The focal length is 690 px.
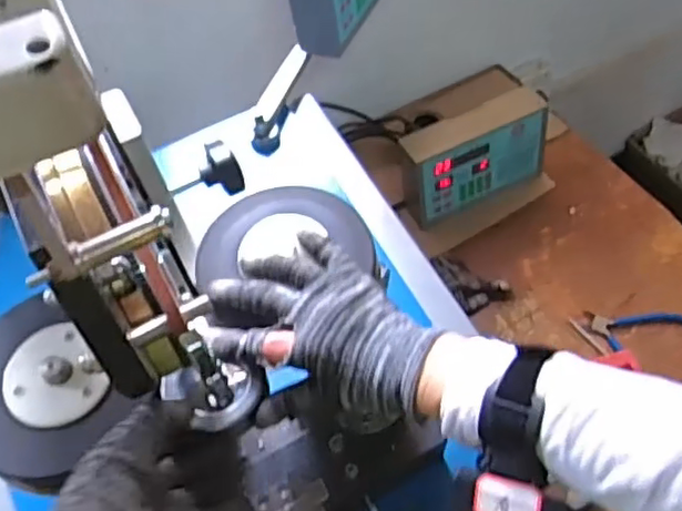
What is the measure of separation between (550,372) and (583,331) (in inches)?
22.38

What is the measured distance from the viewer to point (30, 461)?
476mm

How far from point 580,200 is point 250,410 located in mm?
724

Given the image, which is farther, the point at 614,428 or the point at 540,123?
the point at 540,123

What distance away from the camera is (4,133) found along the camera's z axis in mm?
184

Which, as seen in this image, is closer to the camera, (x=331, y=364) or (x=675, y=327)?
(x=331, y=364)

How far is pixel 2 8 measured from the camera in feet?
0.614

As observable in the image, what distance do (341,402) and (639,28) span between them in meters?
1.251

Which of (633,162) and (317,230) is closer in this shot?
(317,230)

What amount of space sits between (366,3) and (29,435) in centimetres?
64.8

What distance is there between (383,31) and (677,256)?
56.0cm

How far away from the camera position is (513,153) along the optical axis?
39.99 inches

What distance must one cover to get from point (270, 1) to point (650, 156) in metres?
1.129

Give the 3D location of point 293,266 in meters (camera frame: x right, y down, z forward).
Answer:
(-0.032, 0.007, 0.488)

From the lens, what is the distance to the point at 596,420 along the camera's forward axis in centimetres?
35.6

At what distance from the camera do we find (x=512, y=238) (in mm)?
1041

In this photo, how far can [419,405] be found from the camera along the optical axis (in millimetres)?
439

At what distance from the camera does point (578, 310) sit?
0.952 metres

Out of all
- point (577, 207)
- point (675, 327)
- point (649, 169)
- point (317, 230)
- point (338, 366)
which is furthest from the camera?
point (649, 169)

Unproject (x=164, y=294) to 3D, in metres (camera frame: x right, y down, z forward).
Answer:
(-0.102, 0.022, 0.422)

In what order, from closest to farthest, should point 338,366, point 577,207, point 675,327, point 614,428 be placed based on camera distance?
1. point 614,428
2. point 338,366
3. point 675,327
4. point 577,207

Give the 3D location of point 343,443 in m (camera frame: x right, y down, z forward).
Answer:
(0.003, 0.160, 0.612)

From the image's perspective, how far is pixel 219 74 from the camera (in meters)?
0.948
